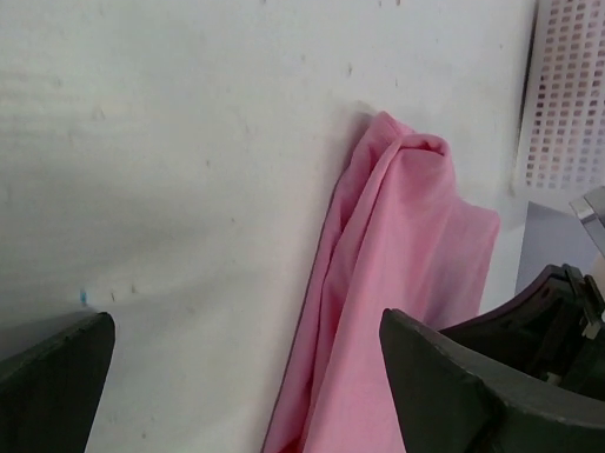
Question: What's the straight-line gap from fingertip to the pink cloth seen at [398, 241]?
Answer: roughly 6 inches

